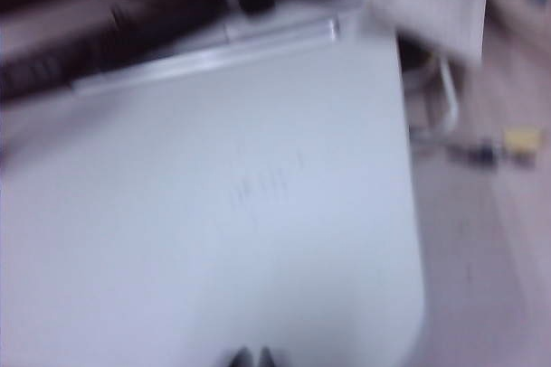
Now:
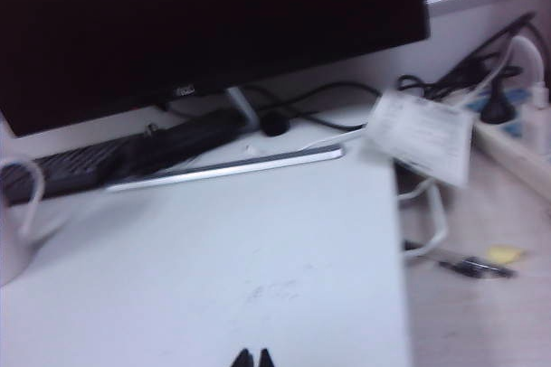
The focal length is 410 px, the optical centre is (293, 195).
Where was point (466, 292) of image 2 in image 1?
[479, 180]
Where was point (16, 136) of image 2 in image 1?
out of view
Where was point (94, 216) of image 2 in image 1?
[63, 118]
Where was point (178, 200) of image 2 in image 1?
[155, 95]
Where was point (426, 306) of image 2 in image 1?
[435, 197]
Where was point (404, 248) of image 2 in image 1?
[410, 136]
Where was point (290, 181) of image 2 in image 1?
[281, 66]
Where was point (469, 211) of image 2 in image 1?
[482, 92]
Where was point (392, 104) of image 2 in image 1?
out of view
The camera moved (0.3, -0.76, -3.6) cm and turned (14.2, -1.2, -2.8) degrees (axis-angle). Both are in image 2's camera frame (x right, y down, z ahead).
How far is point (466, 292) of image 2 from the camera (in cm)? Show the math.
Match in image 1: (479, 180)
Lens distortion: small
Without the rotation = (479, 180) rotated by (-14.2, 1.2, 2.8) degrees = (492, 293)
Shift in x = 492 − 466 = 26 px
Pixels from centre = 492 − 293 = 199 px
Depth = (focal length × move right − pixels from centre × move ahead) ÷ shift = (410 × 0.3 − 199 × (-3.6)) ÷ 26 = (123 − (-716.4)) ÷ 26 = 839.4 ÷ 26 = 32.3 cm
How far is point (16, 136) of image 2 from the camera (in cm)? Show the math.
Match in image 1: out of view, so can't triangulate
Depth by eye ≈ 56.6 cm
